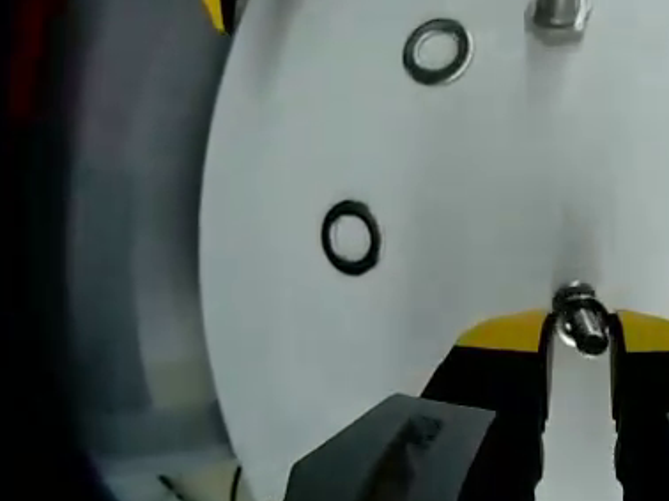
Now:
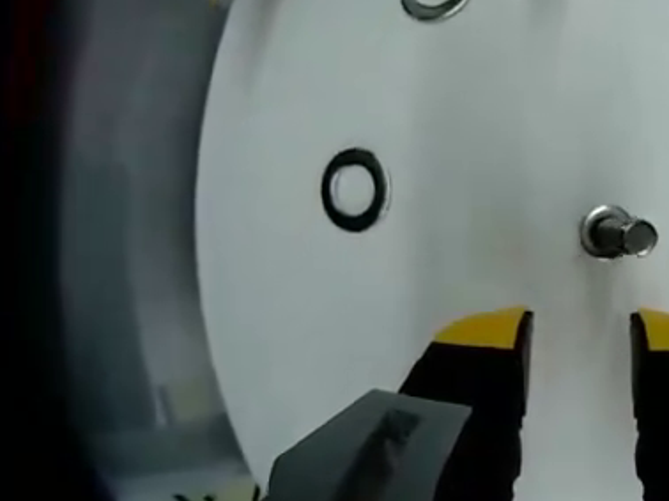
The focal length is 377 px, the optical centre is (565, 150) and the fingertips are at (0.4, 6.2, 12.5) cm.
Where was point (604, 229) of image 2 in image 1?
[572, 300]
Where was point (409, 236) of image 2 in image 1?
[401, 285]
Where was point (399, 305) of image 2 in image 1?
[389, 339]
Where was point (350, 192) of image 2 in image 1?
[348, 240]
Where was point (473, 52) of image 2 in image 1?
[469, 118]
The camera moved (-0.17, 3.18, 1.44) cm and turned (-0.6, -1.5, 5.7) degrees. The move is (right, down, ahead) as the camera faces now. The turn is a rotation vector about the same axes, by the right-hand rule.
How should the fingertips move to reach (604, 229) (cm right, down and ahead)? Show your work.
Match in image 1: (572, 300)
Lens distortion: too large to triangulate
Estimated depth: about 13.2 cm
Right of the camera = (x - centre x) * depth / focal length = (604 - 565) * 13.2 / 377 = 1.4 cm
Down from the camera = (y - centre y) * depth / focal length = (229 - 150) * 13.2 / 377 = 2.8 cm
Offset = (right, down, depth) - fingertips = (1.4, 2.8, 13.2) - (0.4, 6.2, 12.5) = (1.0, -3.4, 0.7) cm
Would closing now pinch that exact spot? no
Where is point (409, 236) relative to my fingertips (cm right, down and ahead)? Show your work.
Match in image 1: (401, 285)
Lens distortion: too large to triangulate
Estimated depth: about 13.9 cm
Right of the camera: about -6.2 cm
Down from the camera: about 3.4 cm
Offset = (right, down, depth) - fingertips = (-6.2, 3.4, 13.9) - (0.4, 6.2, 12.5) = (-6.6, -2.8, 1.4) cm
Would closing now pinch that exact spot? no
